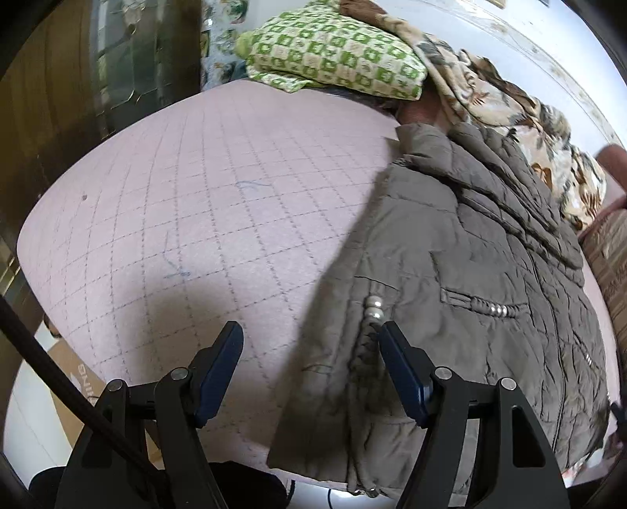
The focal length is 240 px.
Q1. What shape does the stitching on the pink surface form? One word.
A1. Diamonds

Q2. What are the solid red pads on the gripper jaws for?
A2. The pads are blue, not red; likely for gripping

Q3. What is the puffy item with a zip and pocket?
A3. A quilted coat

Q4. Report the depth value at the pink quilted bed seen at (x=196, y=219). Report lengths in millimeters.
A4. Looks like 199 millimetres.

Q5. Depth of the spot at (x=469, y=360) from the viewer, in millimeters?
A5. Its depth is about 130 millimetres.

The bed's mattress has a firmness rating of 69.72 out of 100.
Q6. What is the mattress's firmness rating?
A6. The mattress's firmness rating is 69.72 out of 100.

